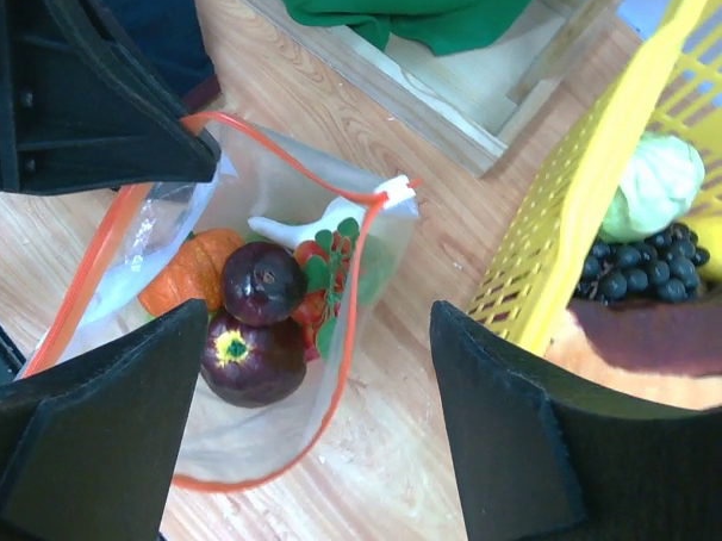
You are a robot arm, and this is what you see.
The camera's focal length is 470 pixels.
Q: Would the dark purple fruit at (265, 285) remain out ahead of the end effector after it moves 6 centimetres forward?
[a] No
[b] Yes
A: b
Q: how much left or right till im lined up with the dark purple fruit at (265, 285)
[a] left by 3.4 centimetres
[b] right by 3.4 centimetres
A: a
